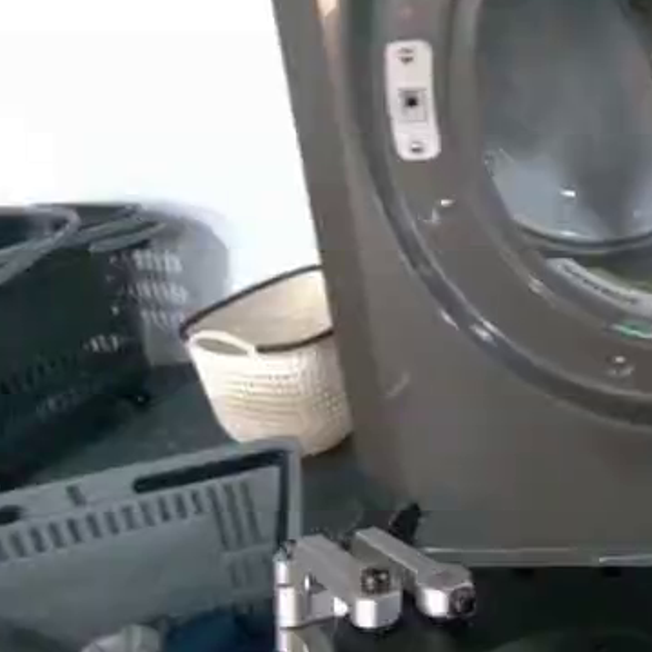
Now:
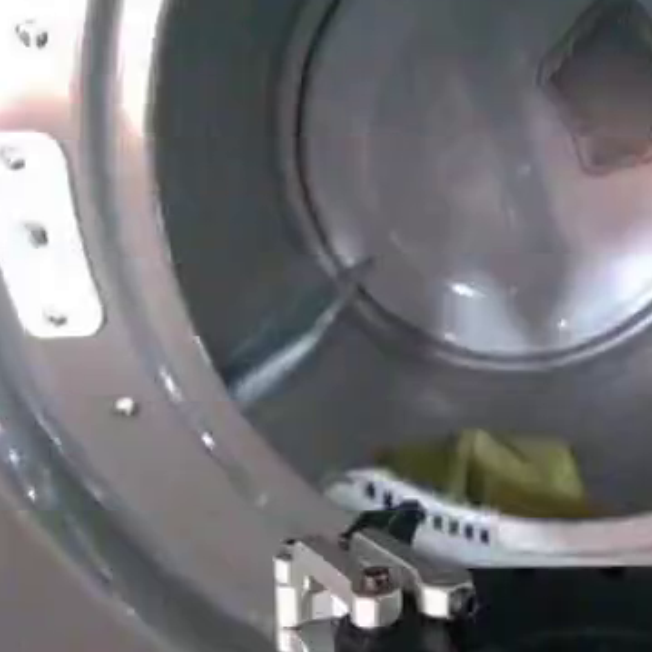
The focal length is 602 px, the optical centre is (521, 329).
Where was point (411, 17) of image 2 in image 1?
out of view
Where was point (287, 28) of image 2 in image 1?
out of view
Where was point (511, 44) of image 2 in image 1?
out of view
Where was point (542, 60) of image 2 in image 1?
out of view
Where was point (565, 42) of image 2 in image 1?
out of view
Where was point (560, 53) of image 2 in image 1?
out of view
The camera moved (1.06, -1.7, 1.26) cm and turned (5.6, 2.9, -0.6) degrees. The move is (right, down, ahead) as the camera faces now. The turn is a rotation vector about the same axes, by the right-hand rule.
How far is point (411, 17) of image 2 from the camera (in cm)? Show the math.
In image 1: out of view, so can't triangulate
Estimated depth ≈ 80.6 cm
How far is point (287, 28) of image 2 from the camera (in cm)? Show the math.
In image 1: out of view, so can't triangulate
Estimated depth ≈ 73.8 cm
